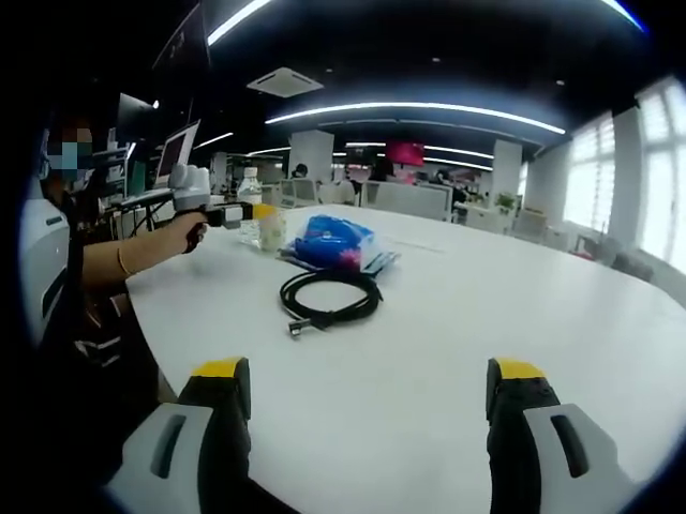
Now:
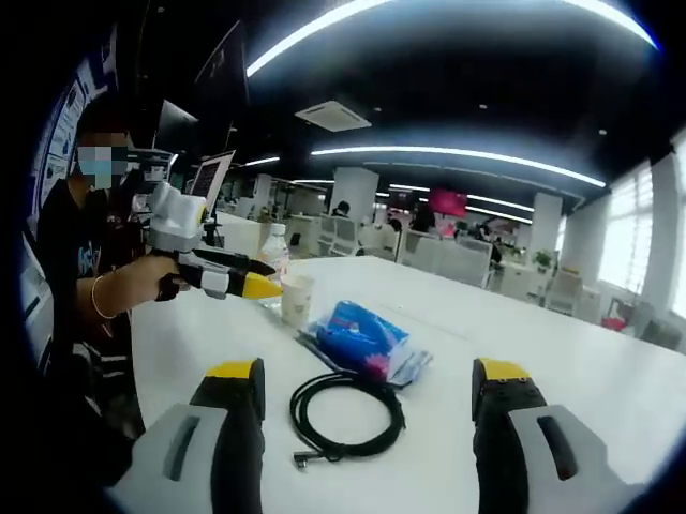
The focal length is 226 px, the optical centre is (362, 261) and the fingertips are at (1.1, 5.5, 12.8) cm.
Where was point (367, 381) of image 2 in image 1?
[344, 274]
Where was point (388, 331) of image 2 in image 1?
[355, 228]
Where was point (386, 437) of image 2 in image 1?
[367, 304]
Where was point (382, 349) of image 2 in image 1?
[352, 244]
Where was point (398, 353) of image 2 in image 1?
[367, 247]
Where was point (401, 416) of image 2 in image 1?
[377, 291]
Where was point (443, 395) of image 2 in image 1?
[414, 283]
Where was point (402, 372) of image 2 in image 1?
[373, 264]
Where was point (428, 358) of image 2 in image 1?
[395, 255]
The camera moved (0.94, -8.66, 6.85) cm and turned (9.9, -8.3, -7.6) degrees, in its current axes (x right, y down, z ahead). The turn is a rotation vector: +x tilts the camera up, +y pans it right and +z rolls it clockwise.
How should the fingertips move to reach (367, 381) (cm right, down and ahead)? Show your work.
Same point in image 1: (344, 274)
Lens distortion: too large to triangulate
Depth: about 28.0 cm
Right of the camera: about 0.6 cm
Down from the camera: about 16.6 cm
Offset = (right, down, depth) - fingertips = (0.6, 16.6, 28.0) - (1.1, 5.5, 12.8) = (-0.5, 11.1, 15.2) cm
If I closed now, would that point be between the fingertips? no
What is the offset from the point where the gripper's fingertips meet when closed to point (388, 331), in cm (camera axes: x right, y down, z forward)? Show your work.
Same point in image 1: (355, 228)
Lens distortion: small
Without the rotation = (355, 228) rotated by (-9.9, 8.3, 7.6) degrees = (390, 269)
Parallax in y = 269 - 331 = -62 px
Pixels from centre = 269 - 261 = 8 px
Depth = (focal length * move down - pixels from centre * move ahead) / parallax = (226 * (-8.66) - 8 * 6.85) / (-62) = (-1957.16 - 54.8) / (-62) = -2011.96 / (-62) = 32.5 cm
Right of the camera: about 3.9 cm
Down from the camera: about 10.5 cm
Offset = (right, down, depth) - fingertips = (3.9, 10.5, 32.5) - (1.1, 5.5, 12.8) = (2.8, 5.0, 19.7) cm
If I closed now, would that point be between the fingertips? no
